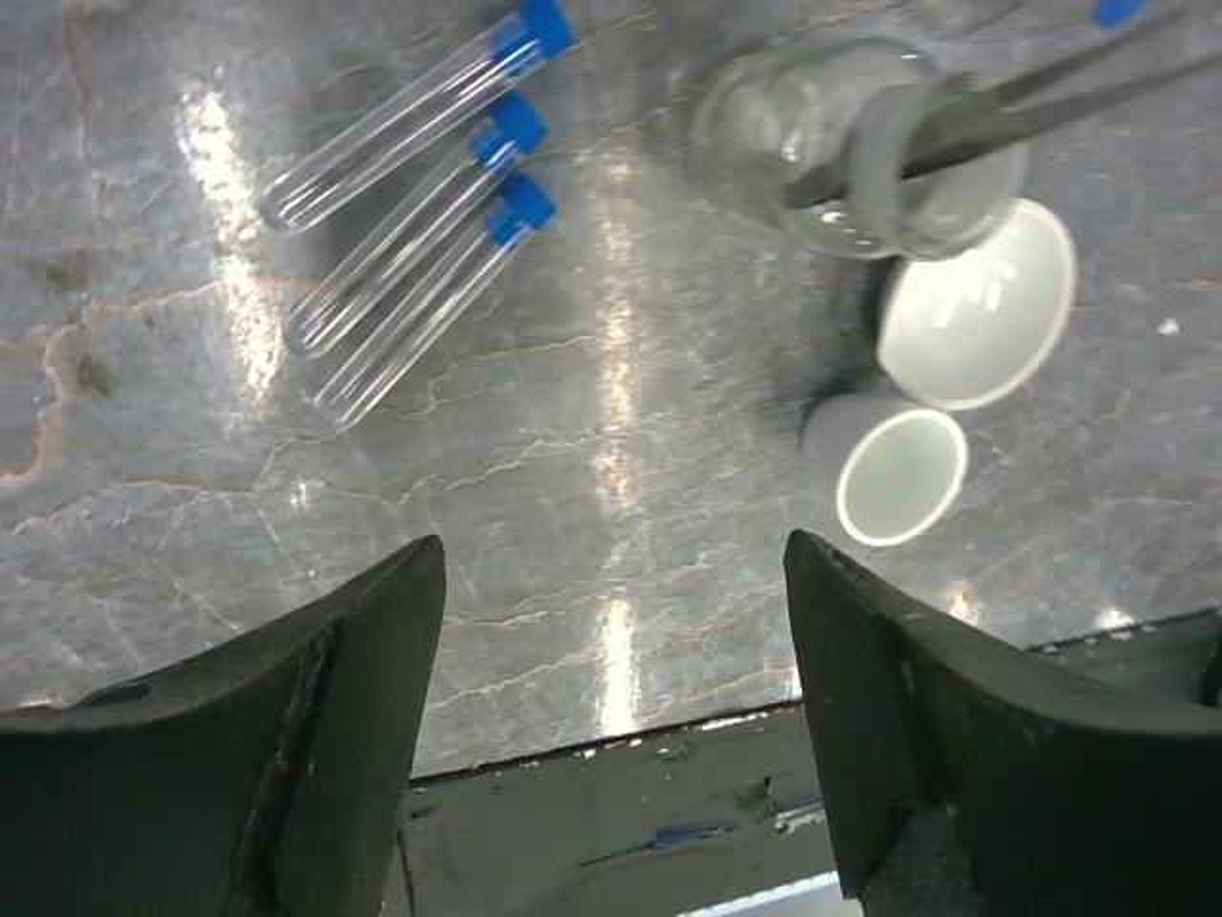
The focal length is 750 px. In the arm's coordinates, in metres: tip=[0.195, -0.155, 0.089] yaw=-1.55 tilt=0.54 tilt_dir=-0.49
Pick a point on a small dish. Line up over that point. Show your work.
Small dish: pixel (974, 323)
Spot straight below the gripper: (537, 414)
Gap right in the picture ≈ 0.138 m
Gap up in the picture ≈ 0.022 m
Picture right, in the arm's axes = (cos(yaw), sin(yaw)) = (cos(-1.55), sin(-1.55)) = (0.021, -1.000)
Picture up, in the arm's axes = (-sin(yaw), cos(yaw)) = (1.000, 0.021)
Move = gap right × picture right + gap up × picture up = 0.138 × (0.021, -1.000) + 0.022 × (1.000, 0.021) = (0.025, -0.138) m
Goal = tip + move = (0.195, -0.155) + (0.025, -0.138) = (0.220, -0.293) m
Length of the move = √(0.025² + (-0.138)²) = 0.140 m
Lined up before the move (within 0.02 m)? 0.140 ≥ 0.02, so no
